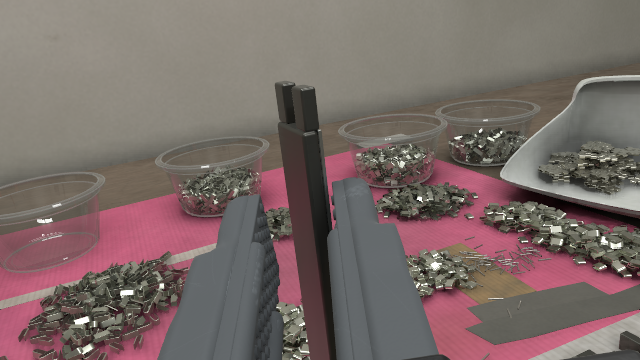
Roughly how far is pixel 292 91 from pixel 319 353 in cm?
8.9

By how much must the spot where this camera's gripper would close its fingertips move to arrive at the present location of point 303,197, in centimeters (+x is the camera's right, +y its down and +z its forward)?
(0.0, -0.9, -0.6)

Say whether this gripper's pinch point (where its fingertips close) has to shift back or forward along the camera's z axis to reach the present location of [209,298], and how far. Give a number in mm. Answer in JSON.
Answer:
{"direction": "back", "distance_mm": 49}

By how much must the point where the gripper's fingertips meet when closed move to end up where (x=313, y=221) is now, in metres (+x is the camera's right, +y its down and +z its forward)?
(0.003, -0.002, -0.009)

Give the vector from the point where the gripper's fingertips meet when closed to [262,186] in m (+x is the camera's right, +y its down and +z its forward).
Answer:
(-0.063, -0.007, 0.436)

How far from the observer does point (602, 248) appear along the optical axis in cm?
34.6

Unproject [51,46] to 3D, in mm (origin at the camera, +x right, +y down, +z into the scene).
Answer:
(-389, -194, 720)

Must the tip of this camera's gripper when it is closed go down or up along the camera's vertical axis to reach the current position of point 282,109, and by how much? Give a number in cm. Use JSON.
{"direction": "up", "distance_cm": 3.6}

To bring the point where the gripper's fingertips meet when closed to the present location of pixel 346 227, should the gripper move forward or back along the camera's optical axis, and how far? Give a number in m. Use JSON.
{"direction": "back", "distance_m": 0.032}

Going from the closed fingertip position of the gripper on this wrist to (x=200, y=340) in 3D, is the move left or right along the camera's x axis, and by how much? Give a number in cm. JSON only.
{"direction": "left", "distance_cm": 1.7}

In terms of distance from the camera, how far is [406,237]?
42.1 cm

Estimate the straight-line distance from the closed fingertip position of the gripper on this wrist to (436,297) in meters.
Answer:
0.207

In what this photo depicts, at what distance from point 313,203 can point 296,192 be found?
1.1 cm

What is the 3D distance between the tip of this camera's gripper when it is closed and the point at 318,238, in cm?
0.9

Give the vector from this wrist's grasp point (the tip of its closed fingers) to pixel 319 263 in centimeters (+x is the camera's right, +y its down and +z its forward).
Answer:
(0.5, 1.1, -0.5)

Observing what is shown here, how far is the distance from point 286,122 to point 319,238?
3.6 centimetres

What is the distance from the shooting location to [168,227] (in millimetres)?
498

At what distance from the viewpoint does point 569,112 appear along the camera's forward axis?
537 mm

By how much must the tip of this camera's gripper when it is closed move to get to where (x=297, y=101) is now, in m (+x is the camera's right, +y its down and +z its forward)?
(-0.001, -0.036, -0.017)

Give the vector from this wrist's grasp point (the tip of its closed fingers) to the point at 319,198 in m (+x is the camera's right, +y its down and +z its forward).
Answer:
(0.005, -0.009, -0.011)
